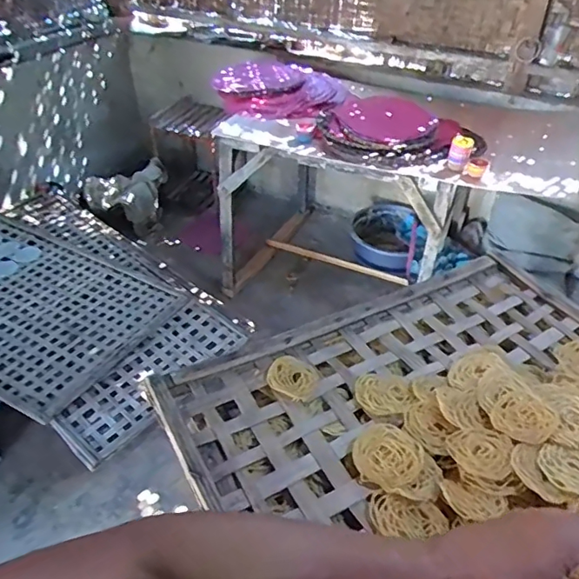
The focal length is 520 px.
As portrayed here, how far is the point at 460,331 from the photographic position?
27.85 inches

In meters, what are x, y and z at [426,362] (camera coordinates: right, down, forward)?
(0.176, 0.093, 0.668)

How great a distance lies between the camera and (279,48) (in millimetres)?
2165

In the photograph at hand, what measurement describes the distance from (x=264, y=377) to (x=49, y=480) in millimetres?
1199

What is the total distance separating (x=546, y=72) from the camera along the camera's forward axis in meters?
1.907

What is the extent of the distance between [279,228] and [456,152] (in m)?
1.111

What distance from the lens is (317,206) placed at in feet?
8.527

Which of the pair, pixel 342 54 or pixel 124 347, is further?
pixel 342 54

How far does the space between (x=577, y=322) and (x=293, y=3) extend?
5.994 feet

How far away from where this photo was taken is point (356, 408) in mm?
587

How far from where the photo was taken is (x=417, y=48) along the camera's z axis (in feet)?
6.627

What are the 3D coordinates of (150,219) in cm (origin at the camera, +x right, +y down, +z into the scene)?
(-60.6, -30.6, 227.0)

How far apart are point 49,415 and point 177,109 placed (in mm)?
1396

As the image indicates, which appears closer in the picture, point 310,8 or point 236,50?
point 310,8

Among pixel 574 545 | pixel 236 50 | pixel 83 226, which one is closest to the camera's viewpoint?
pixel 574 545

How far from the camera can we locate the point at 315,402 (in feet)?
1.937

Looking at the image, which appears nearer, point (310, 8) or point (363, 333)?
point (363, 333)

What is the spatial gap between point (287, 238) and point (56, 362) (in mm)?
1344

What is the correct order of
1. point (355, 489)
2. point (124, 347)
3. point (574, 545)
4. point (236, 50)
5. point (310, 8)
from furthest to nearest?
point (236, 50)
point (310, 8)
point (124, 347)
point (355, 489)
point (574, 545)

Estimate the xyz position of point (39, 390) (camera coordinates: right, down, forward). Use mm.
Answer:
(-632, 256, 1313)

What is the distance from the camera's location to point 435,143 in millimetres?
1612

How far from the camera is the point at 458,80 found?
2.027 meters

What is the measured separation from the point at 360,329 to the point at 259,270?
151.4cm
